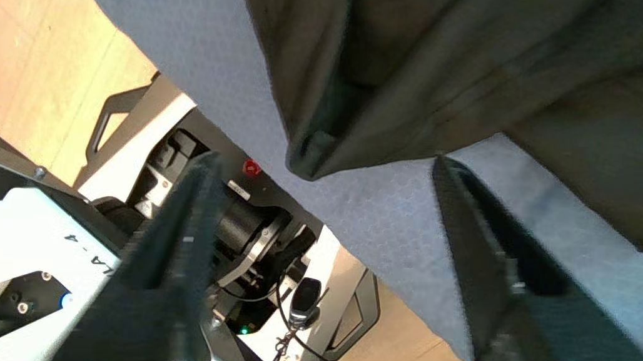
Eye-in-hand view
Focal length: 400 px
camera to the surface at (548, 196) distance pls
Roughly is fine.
Roughly 19 cm from the viewpoint.
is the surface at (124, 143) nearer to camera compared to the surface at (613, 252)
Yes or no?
No
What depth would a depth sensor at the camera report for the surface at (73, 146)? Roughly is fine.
It's roughly 104 cm from the lens.
